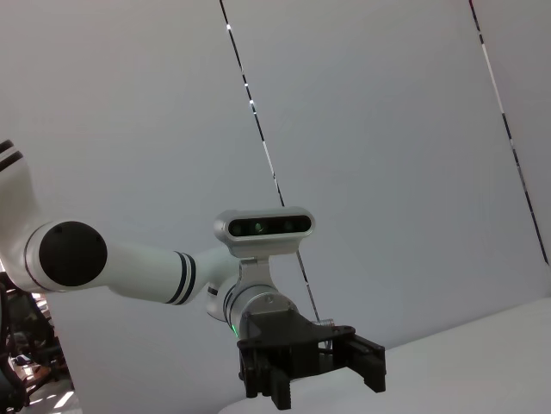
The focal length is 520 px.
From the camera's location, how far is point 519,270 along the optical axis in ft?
3.049

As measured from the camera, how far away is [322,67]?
35.17 inches

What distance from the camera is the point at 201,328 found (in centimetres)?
89.5

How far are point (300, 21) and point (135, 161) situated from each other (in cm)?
36.5

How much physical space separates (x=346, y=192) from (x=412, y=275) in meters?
0.187

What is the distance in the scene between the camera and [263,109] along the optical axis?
892 millimetres

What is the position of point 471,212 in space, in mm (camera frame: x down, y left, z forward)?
(8, -334, 921)

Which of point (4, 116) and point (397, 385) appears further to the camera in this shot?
point (4, 116)

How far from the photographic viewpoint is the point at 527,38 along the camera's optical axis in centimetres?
78.8

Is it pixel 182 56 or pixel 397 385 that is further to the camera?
pixel 182 56

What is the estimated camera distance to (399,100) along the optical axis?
2.963 feet

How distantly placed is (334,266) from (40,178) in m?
0.514

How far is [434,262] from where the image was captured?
921 millimetres

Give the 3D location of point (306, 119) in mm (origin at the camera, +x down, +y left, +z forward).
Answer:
(-152, -43, 896)

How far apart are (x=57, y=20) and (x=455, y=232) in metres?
0.760

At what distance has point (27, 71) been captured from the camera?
86.1 cm

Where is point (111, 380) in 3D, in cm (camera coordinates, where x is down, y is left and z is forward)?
(29.0, 28.5, 88.4)

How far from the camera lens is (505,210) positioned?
0.923m

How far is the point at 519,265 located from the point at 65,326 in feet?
2.584

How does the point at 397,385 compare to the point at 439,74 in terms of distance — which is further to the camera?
the point at 439,74

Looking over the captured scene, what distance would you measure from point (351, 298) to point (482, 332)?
0.216m
